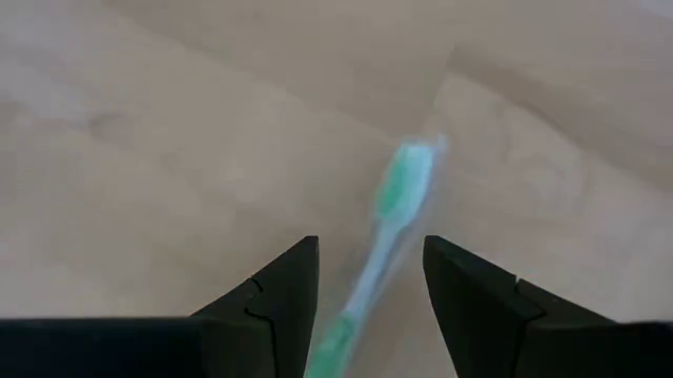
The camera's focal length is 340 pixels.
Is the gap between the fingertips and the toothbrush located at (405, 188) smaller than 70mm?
Yes.
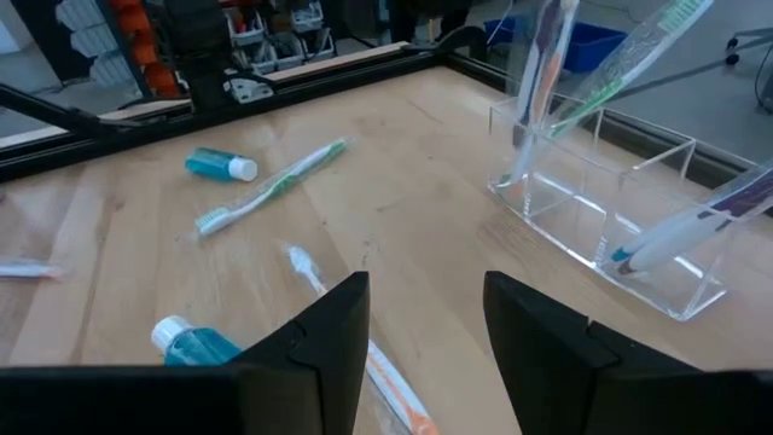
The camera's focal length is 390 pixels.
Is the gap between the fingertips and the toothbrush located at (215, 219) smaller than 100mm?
No.
